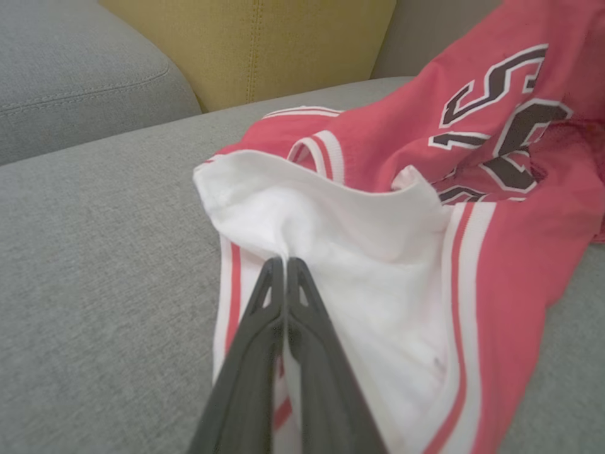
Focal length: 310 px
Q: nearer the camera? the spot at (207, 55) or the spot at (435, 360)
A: the spot at (435, 360)
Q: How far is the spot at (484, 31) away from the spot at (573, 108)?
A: roughly 0.077 m
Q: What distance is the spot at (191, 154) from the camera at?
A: roughly 0.195 m
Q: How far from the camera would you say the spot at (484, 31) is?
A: roughly 0.179 m
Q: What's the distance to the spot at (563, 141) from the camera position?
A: roughly 0.207 m
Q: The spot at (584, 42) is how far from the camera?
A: roughly 0.170 m
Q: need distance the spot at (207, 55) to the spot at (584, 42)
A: roughly 0.394 m
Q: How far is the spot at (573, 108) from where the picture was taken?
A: roughly 0.196 m
